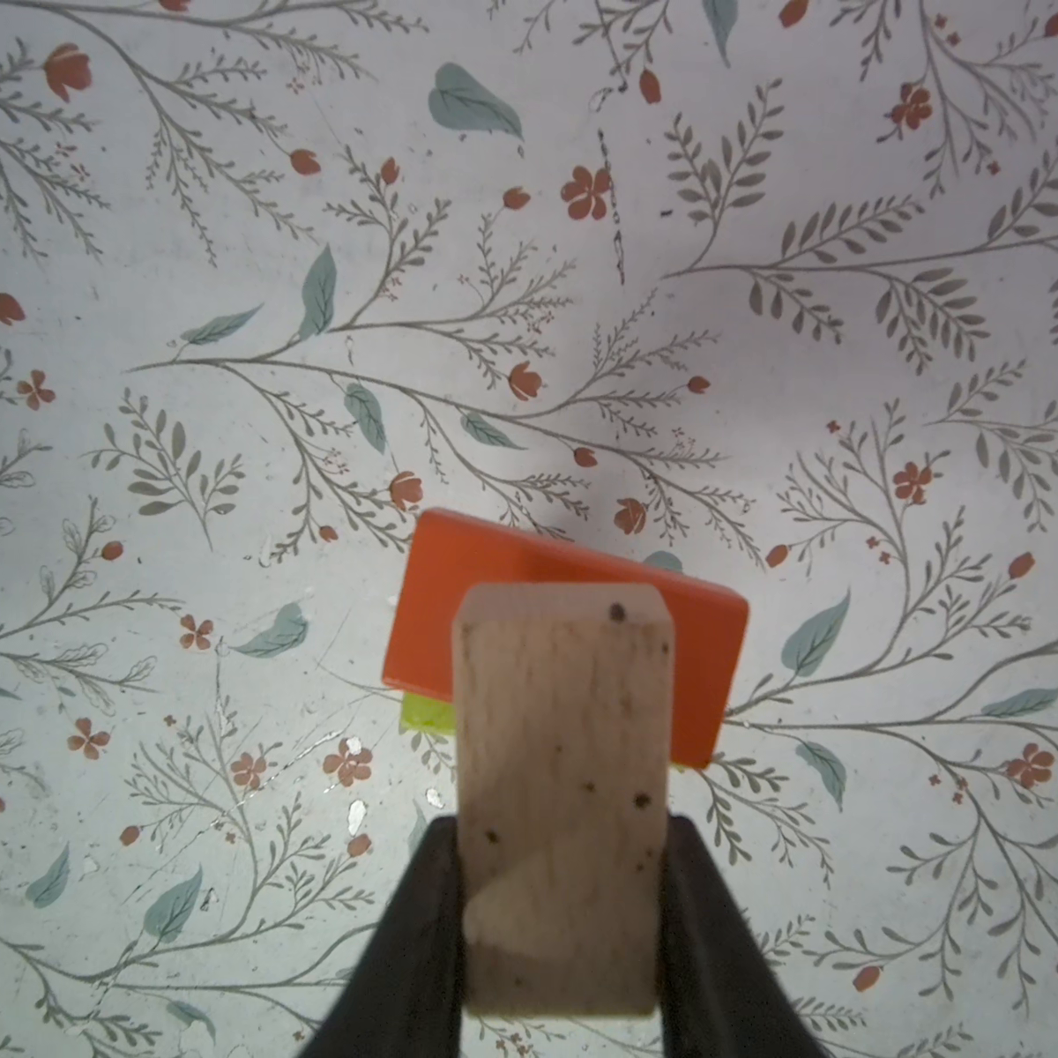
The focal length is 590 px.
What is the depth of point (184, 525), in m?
0.204
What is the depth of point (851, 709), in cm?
21.0
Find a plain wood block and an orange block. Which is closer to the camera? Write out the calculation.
Plain wood block: at (560, 651), depth ≈ 7.5 cm
Orange block: at (436, 582), depth ≈ 10.3 cm
Depths: 7.5 < 10.3
Closer: plain wood block
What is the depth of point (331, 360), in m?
0.199
